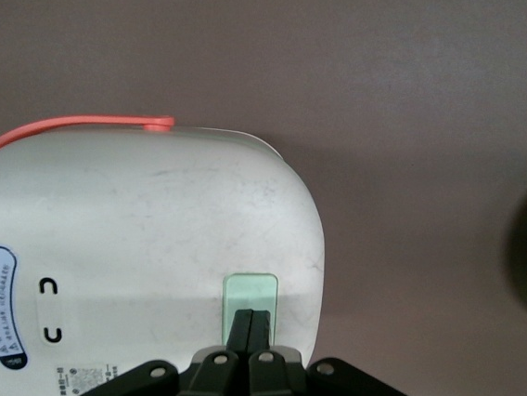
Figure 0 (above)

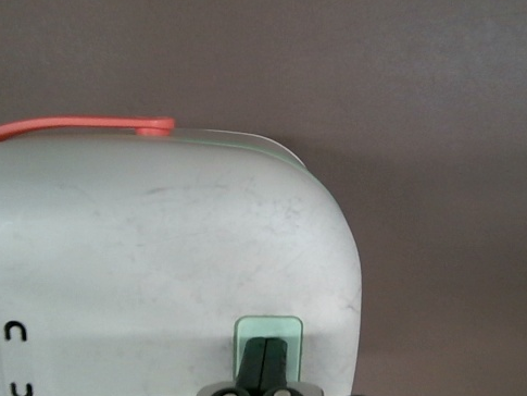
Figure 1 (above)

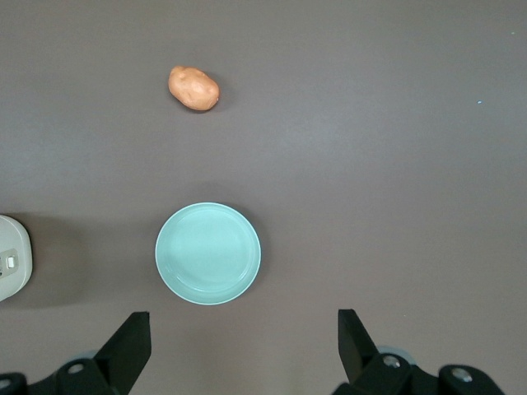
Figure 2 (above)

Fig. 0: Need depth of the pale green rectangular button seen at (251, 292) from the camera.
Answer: Judging by eye, the pale green rectangular button seen at (251, 292) is 162 mm from the camera.
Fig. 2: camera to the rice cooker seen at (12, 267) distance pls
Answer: The camera depth at the rice cooker seen at (12, 267) is 547 mm.
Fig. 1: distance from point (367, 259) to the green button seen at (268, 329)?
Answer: A string stretched from point (367, 259) to the green button seen at (268, 329) would measure 211 mm.
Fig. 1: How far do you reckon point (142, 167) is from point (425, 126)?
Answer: The 3D distance between point (142, 167) and point (425, 126) comes to 245 mm.
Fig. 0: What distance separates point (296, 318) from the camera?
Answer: The image puts point (296, 318) at a depth of 169 mm.
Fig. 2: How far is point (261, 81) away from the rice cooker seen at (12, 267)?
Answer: Measured in 3D, the distance from point (261, 81) to the rice cooker seen at (12, 267) is 553 mm.
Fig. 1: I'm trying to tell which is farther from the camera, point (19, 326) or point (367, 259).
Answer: From the camera's viewpoint, the farther of point (19, 326) and point (367, 259) is point (367, 259).
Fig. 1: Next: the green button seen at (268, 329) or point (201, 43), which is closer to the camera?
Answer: Of the green button seen at (268, 329) and point (201, 43), nearest the camera position is the green button seen at (268, 329).
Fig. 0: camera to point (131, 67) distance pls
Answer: The z-distance from the camera to point (131, 67) is 317 mm.
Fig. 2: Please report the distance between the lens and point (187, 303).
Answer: In camera coordinates, point (187, 303) has a depth of 631 mm.
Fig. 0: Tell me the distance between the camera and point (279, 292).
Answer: Point (279, 292) appears at a camera distance of 164 mm.
